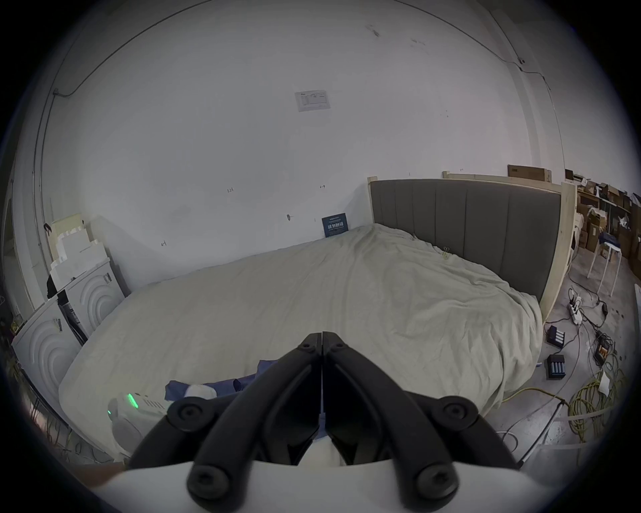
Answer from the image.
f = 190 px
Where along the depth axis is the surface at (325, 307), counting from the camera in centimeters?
56 cm.
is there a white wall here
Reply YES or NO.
YES.
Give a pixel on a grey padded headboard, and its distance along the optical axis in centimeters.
(465, 222), 51 cm
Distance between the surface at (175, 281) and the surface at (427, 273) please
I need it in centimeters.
140 cm.
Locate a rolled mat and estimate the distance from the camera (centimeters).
Not visible.
